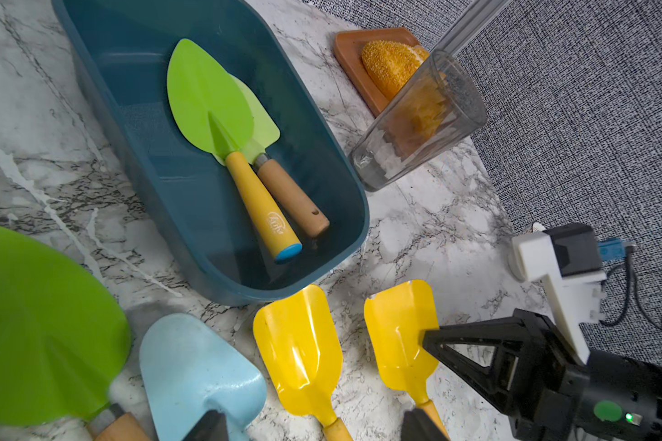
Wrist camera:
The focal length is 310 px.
What vertical offset, in the gripper frame, lies between the wooden handle and the gripper's approach axis (millimeters)? A rough figure will do.
Up: 4 millimetres.

Give the along-axis distance from the fingertip plane to the wooden handle.
a. 320 millimetres
b. 200 millimetres
b. 200 millimetres

How far do the fingertips need to slide left or right to match up with the wooden handle (millimeters)? A rough figure will do.
Left: 17 millimetres.

